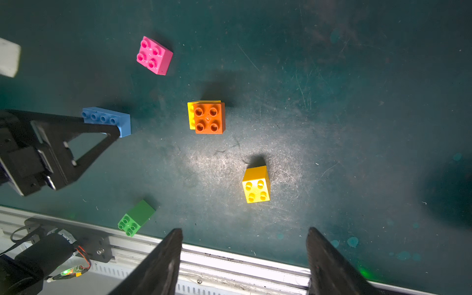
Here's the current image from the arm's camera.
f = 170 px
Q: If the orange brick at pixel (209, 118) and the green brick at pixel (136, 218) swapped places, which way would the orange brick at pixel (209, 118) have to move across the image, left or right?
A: left
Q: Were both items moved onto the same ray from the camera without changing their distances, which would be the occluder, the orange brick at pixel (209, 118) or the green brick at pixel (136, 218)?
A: the orange brick
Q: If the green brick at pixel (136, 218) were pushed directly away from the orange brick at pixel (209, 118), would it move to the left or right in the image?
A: left
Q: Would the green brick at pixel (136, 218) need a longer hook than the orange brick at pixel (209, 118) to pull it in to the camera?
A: yes
